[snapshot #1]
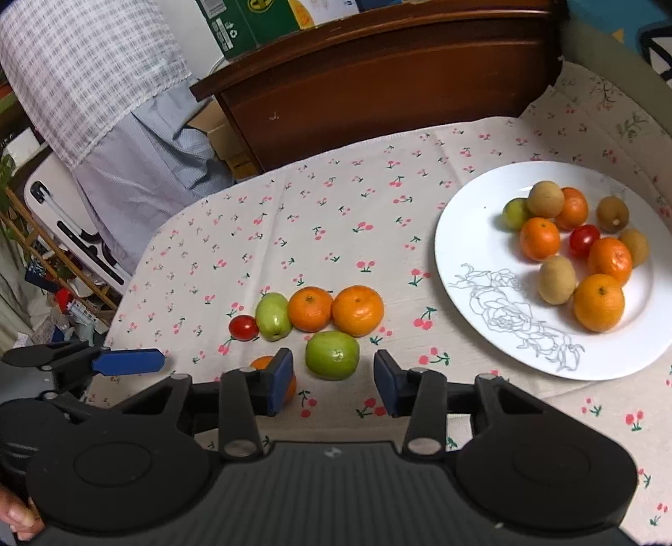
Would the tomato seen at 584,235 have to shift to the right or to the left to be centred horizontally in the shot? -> left
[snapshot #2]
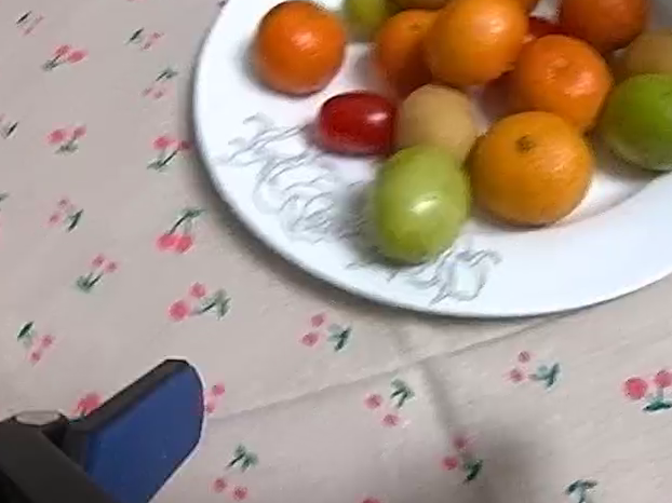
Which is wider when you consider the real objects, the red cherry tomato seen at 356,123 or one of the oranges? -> one of the oranges
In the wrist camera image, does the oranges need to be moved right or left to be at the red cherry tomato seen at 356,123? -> left
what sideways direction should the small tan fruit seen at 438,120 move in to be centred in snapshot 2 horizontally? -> left
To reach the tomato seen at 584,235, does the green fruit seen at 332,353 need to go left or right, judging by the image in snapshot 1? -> right
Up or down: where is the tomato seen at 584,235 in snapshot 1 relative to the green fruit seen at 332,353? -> up
